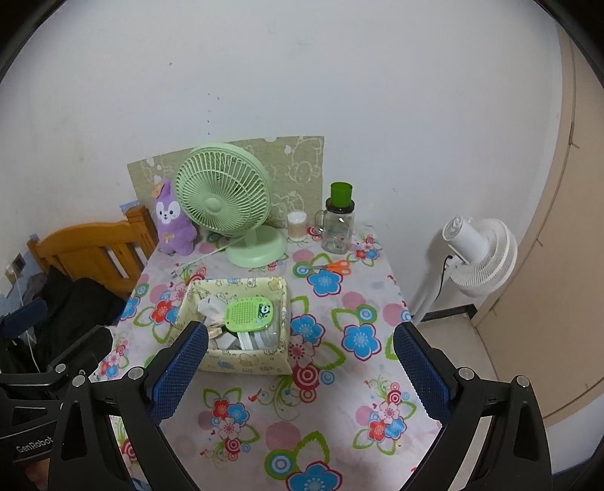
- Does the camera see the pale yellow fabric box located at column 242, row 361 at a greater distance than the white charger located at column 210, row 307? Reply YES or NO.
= NO
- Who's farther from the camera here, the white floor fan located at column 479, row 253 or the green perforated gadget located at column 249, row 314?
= white floor fan
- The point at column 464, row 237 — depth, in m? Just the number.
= 0.581
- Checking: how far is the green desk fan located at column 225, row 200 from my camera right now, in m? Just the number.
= 0.416
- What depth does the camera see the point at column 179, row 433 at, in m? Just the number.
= 0.283
